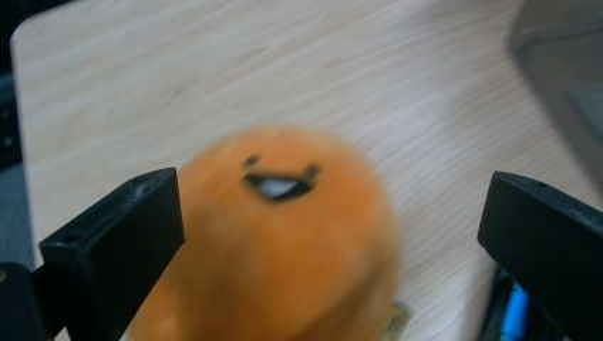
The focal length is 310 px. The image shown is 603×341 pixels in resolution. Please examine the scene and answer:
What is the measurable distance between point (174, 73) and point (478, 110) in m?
0.274

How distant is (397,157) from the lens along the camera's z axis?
23.4 cm

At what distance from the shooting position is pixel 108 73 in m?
0.308

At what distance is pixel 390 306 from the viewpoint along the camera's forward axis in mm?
190

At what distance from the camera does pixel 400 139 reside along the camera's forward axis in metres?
0.240

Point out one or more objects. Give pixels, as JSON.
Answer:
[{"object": "orange toy", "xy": [285, 249]}]

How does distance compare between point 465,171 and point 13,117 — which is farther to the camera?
point 13,117

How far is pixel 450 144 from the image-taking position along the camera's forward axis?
23.5 cm

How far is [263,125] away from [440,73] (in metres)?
0.158

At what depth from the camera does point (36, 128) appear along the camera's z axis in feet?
0.934

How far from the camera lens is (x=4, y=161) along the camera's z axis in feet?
3.419

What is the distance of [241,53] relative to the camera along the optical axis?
30.1 centimetres

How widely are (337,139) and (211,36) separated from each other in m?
0.181

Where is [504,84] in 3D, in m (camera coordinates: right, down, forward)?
(0.168, -0.072, 0.254)

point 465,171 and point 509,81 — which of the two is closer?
point 465,171

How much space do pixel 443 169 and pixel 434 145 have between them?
0.021 m

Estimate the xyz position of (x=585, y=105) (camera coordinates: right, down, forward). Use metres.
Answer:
(0.220, -0.051, 0.238)

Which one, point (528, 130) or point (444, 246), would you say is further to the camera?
point (528, 130)
